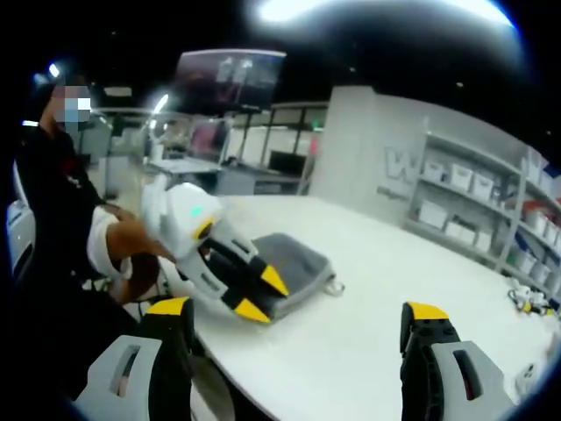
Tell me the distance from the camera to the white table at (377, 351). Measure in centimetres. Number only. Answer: 20
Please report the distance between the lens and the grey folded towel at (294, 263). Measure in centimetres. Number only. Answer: 33
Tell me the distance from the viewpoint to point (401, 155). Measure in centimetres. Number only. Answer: 241
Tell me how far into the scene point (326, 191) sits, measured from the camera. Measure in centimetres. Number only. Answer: 317
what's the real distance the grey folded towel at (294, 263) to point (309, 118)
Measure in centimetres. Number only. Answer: 408
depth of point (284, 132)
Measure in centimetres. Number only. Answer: 413
